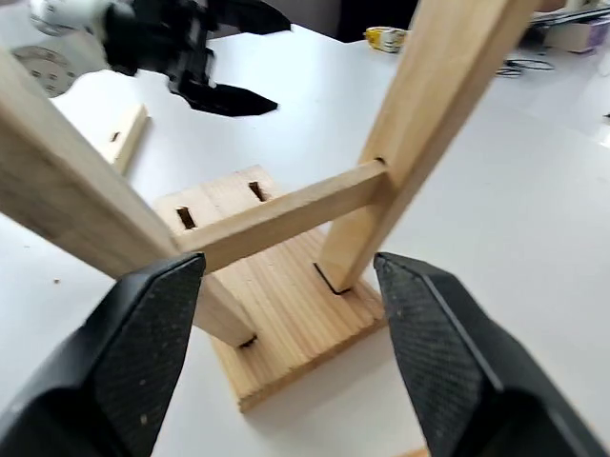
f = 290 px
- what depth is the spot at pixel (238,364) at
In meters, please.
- 0.199 meters
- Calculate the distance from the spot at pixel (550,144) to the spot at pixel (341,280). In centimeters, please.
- 40.4 centimeters
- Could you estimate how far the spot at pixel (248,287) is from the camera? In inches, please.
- 9.4 inches
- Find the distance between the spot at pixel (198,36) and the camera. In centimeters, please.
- 23.5 centimeters
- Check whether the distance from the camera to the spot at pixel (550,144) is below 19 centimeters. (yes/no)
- no
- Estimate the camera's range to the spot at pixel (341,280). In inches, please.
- 9.1 inches
